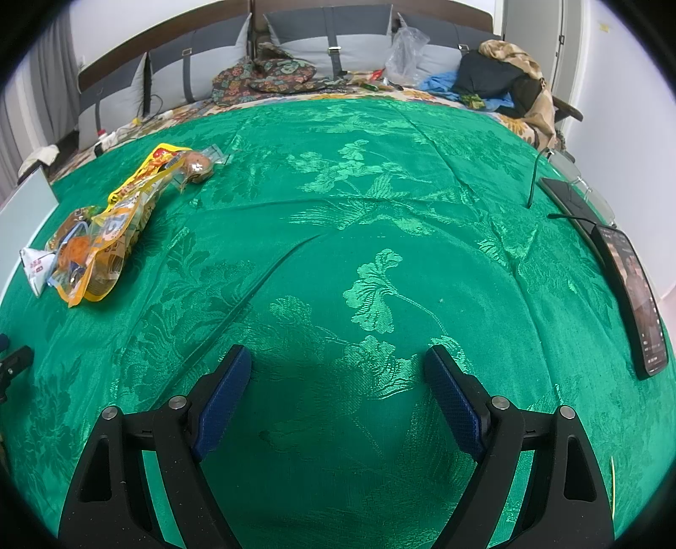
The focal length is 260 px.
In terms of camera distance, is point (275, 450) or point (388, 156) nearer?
point (275, 450)

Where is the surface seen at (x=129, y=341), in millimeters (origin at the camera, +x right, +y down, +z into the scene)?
(-124, 38, 116)

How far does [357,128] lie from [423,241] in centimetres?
21.1

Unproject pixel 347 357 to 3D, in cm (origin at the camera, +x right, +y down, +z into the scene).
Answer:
(0.6, 3.6, 11.6)

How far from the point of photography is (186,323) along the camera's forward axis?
0.126m

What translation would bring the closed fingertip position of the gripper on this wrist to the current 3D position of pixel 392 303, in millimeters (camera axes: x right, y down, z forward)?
(29, -24, 3)

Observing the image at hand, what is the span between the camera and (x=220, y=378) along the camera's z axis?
83mm

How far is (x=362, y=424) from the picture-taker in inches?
3.80

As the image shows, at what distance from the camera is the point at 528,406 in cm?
9.1

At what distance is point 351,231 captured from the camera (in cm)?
16.6

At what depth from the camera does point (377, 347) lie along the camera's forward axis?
0.388 feet

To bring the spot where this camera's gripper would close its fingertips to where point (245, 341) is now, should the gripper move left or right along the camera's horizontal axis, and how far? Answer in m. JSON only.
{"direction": "left", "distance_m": 0.045}

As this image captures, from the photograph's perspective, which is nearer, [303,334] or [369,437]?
[369,437]

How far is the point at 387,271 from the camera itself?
0.145 meters

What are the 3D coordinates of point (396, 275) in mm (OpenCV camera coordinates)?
(34, -2, 143)

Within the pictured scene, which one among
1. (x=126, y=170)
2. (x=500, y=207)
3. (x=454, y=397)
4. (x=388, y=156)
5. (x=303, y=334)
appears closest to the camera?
(x=454, y=397)

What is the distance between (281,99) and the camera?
671mm

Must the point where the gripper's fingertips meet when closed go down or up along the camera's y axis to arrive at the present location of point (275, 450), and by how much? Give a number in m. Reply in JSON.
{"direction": "down", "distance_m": 0.035}

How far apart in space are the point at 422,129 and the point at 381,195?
0.615 ft

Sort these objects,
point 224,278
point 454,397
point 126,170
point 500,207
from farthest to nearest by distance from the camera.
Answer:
1. point 126,170
2. point 500,207
3. point 224,278
4. point 454,397

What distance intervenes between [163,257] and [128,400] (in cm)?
10.3

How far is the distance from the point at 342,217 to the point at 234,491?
0.171m

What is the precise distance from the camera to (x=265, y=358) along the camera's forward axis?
0.378 feet

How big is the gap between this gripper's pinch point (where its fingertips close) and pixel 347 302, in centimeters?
2.5

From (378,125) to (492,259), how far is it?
0.247 meters

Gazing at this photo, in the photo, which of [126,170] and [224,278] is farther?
[126,170]

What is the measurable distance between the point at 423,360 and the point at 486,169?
23.1 centimetres
